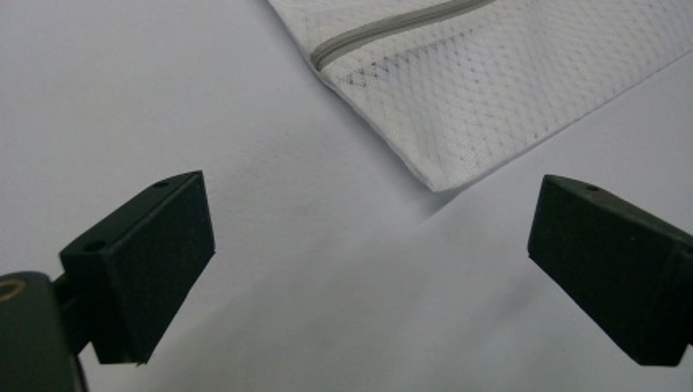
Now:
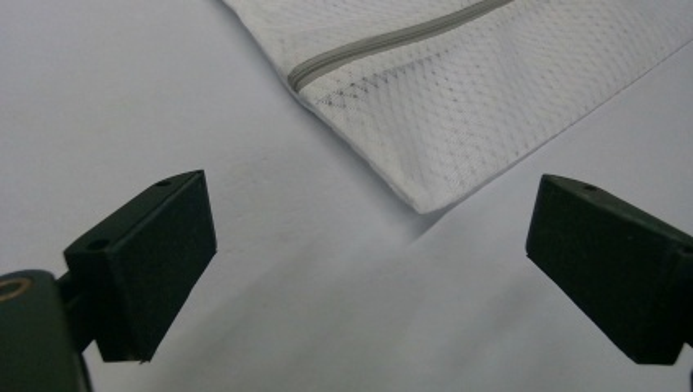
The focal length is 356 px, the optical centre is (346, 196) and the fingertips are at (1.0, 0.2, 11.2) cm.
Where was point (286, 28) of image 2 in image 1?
[311, 7]
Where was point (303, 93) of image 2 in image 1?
[325, 72]
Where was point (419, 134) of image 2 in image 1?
[438, 115]
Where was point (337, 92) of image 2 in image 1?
[358, 71]
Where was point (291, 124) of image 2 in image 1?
[313, 102]
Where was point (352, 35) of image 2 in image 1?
[376, 13]
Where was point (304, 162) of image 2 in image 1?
[324, 139]
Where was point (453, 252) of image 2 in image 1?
[465, 231]
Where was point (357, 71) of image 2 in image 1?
[379, 50]
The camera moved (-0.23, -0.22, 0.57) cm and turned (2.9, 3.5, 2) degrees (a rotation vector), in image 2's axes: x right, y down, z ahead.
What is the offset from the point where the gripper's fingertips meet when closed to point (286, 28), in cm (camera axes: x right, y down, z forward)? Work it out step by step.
Match in image 1: (311, 7)
Lens distortion: small
Without the rotation = (311, 7) rotated by (-2.9, -3.5, -2) degrees = (284, 30)
Disparity in x = 284 - 286 = -2 px, too small to triangulate
Depth ≈ 19.0 cm
Right of the camera = (x - centre x) * depth / focal length = (286 - 346) * 19.0 / 356 = -3.2 cm
Down from the camera = (y - centre y) * depth / focal length = (28 - 196) * 19.0 / 356 = -9.0 cm
Offset = (right, down, depth) - fingertips = (-3.2, -9.0, 19.0) - (1.0, 0.2, 11.2) = (-4.2, -9.2, 7.8) cm
If I closed now, would that point be between the fingertips? no
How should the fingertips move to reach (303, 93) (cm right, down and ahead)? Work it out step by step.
Match in image 1: (325, 72)
Lens distortion: small
Without the rotation = (325, 72) rotated by (-2.9, -3.5, -2) degrees = (300, 92)
Disparity in x = 300 - 303 = -3 px, too small to triangulate
Depth ≈ 16.1 cm
Right of the camera = (x - centre x) * depth / focal length = (303 - 346) * 16.1 / 356 = -1.9 cm
Down from the camera = (y - centre y) * depth / focal length = (93 - 196) * 16.1 / 356 = -4.7 cm
Offset = (right, down, depth) - fingertips = (-1.9, -4.7, 16.1) - (1.0, 0.2, 11.2) = (-2.9, -4.9, 4.9) cm
If I closed now, would that point be between the fingertips? no
